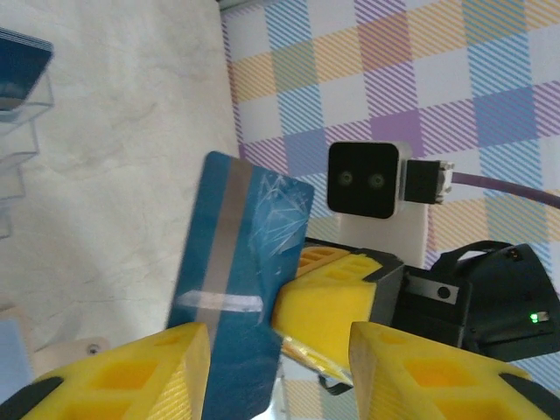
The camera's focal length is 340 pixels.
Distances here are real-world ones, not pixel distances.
The spot at pixel <227, 164> to the spot at pixel <472, 84>, how far?
0.645 m
depth check: the spot at pixel <466, 128> vs the spot at pixel <78, 306>, which is farther
the spot at pixel <466, 128>
The spot at pixel <227, 164> closer than 0.2 m to the lens? Reply YES or NO.
YES
